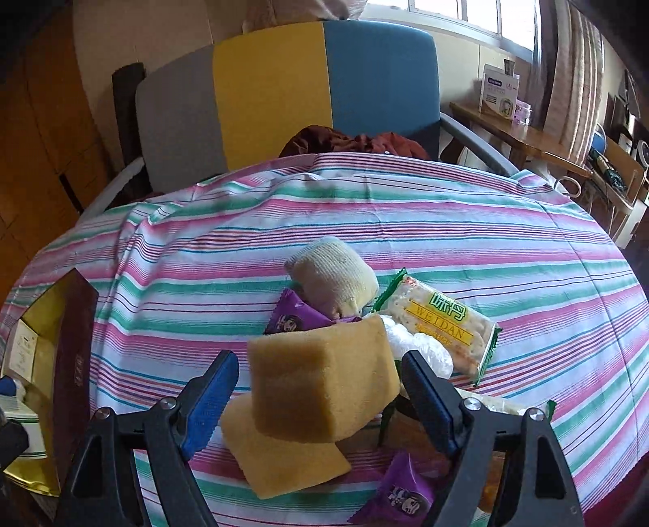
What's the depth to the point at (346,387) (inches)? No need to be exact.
3 inches or so.
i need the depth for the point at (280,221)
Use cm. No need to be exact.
The point at (280,221) sits about 29 centimeters away.
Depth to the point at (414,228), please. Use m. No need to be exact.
I'd say 0.27 meters.
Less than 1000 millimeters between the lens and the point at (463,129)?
Yes.
